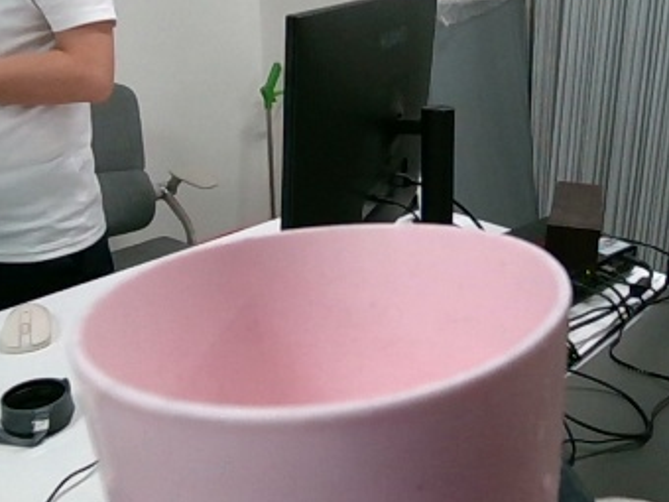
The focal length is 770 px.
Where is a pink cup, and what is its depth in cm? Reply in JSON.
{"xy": [384, 495], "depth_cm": 8.5}
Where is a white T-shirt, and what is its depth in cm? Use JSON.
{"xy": [0, 188], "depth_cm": 115.4}
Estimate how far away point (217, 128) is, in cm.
262.9
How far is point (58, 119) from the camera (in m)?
1.174
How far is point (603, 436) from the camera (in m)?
0.860
